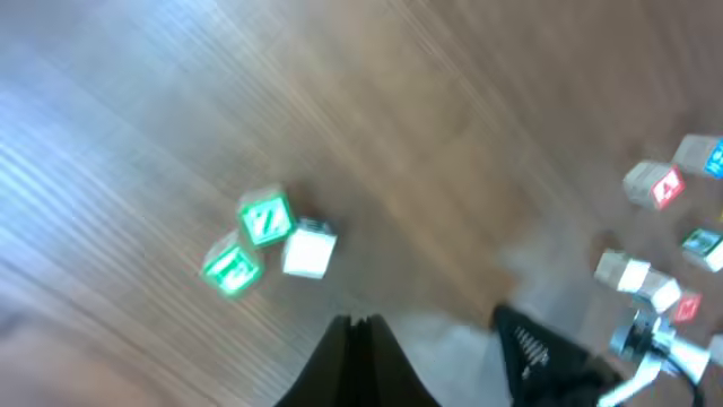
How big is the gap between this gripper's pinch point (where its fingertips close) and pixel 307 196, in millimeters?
192

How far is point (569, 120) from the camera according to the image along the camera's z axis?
0.32 metres

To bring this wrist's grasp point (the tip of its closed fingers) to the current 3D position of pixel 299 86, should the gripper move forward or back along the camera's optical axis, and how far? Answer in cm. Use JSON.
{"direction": "forward", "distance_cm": 15.8}

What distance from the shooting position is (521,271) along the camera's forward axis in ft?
1.16

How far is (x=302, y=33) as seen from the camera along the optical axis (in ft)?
0.80

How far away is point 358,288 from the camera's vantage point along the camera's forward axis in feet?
1.03

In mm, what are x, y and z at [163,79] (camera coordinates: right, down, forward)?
(-127, -80, 232)

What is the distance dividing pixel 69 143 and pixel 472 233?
0.31m

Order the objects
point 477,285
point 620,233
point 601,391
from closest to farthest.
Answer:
1. point 601,391
2. point 477,285
3. point 620,233

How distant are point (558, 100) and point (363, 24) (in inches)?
7.04

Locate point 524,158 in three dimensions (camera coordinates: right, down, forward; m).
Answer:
(0.141, -0.040, 0.317)

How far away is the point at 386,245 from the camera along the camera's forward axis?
308 mm

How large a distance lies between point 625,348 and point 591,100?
0.20 metres

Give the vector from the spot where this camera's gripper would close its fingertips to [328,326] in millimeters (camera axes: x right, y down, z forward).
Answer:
(-28, 71, 222)

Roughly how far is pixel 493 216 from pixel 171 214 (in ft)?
0.86

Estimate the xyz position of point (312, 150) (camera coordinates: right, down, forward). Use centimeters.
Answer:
(-3.6, -3.9, 26.9)

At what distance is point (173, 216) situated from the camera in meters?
0.26

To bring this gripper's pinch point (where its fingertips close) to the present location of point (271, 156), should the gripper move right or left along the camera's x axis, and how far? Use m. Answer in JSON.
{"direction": "left", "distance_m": 0.064}

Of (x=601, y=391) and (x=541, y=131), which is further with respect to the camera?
(x=541, y=131)

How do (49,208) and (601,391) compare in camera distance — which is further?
(601,391)

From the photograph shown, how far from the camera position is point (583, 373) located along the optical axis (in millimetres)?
279

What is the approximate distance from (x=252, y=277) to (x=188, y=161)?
0.299ft

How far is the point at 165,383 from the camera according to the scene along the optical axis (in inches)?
11.64

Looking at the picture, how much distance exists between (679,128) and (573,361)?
9.91 inches

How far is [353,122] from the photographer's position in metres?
0.27

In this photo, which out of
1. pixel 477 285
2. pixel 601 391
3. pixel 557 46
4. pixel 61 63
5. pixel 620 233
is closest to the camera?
pixel 61 63

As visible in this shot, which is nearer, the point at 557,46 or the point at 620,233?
the point at 557,46
